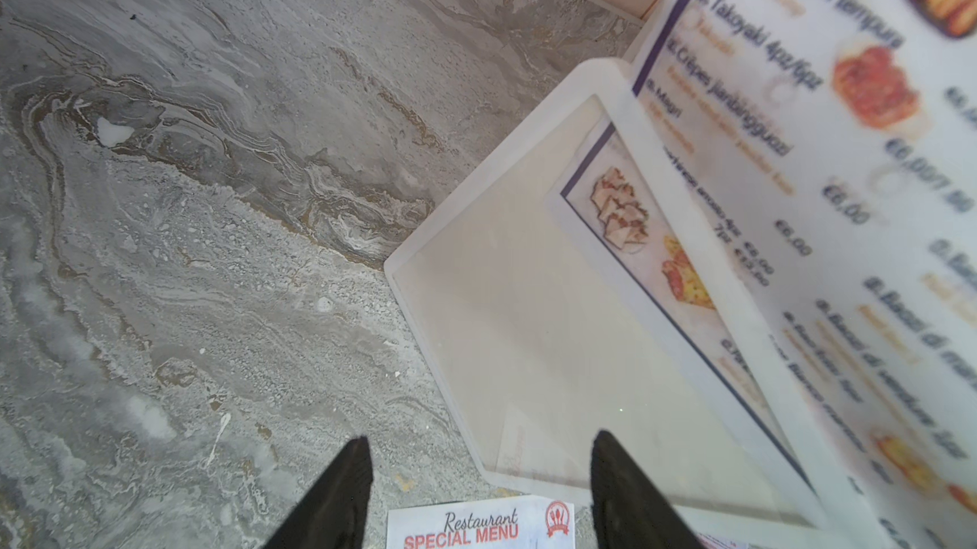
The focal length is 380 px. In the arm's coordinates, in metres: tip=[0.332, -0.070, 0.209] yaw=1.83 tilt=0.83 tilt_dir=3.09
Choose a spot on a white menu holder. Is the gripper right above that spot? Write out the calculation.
White menu holder: at (544, 359)
Going straight down, the gripper lands at: (396, 394)
Gap right in the image: about 0.058 m
Gap up in the image: about 0.020 m
Image right, in the arm's axes = (cos(yaw), sin(yaw)) = (cos(1.83), sin(1.83)) = (-0.256, 0.967)
Image up, in the arm's axes = (-sin(yaw), cos(yaw)) = (-0.967, -0.256)
Move = gap right * image right + gap up * image up = 0.058 * (-0.256, 0.967) + 0.020 * (-0.967, -0.256) = (-0.034, 0.051) m
Goal = tip + move = (0.332, -0.070) + (-0.034, 0.051) = (0.298, -0.019) m
Distance to move = sqrt((-0.034)^2 + 0.051^2) = 0.061 m
Lined up (within 0.02 m)? 0.061 >= 0.02, so no
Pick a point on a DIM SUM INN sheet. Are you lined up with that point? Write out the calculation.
DIM SUM INN sheet: at (836, 66)
Going straight down, the gripper lands at: (396, 394)
Gap right in the image: about 0.067 m
Gap up in the image: about 0.078 m
Image right, in the arm's axes = (cos(yaw), sin(yaw)) = (cos(1.83), sin(1.83)) = (-0.256, 0.967)
Image up, in the arm's axes = (-sin(yaw), cos(yaw)) = (-0.967, -0.256)
Move = gap right * image right + gap up * image up = 0.067 * (-0.256, 0.967) + 0.078 * (-0.967, -0.256) = (-0.093, 0.045) m
Goal = tip + move = (0.332, -0.070) + (-0.093, 0.045) = (0.239, -0.025) m
Distance to move = sqrt((-0.093)^2 + 0.045^2) = 0.103 m
Lined up (within 0.02 m)? 0.103 >= 0.02, so no
